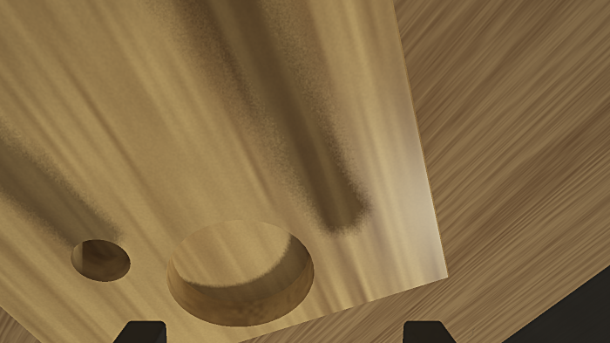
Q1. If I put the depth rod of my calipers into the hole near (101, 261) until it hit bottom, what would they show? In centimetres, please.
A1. 1.1

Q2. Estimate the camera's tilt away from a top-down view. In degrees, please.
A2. 32

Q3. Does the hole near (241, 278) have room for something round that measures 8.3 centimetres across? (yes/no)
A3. No.

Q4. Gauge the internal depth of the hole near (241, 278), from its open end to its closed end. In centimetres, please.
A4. 1.1

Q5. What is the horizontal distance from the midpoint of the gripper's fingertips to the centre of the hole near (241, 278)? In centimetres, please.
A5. 1.2

